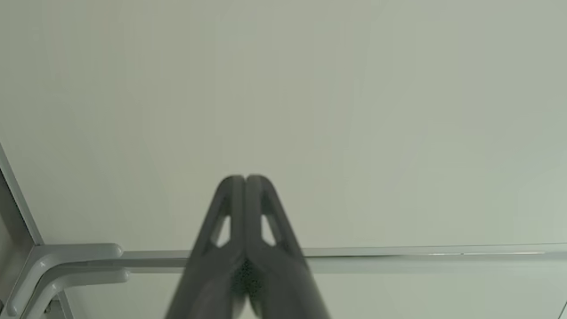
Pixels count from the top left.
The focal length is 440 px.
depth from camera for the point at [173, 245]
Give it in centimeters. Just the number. 86.3
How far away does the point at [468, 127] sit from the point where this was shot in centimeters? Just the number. 75.3
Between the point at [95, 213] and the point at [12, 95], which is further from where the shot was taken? point at [95, 213]
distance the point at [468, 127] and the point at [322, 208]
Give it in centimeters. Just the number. 29.1
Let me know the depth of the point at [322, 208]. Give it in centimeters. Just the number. 83.1
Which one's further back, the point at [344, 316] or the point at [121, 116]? point at [344, 316]
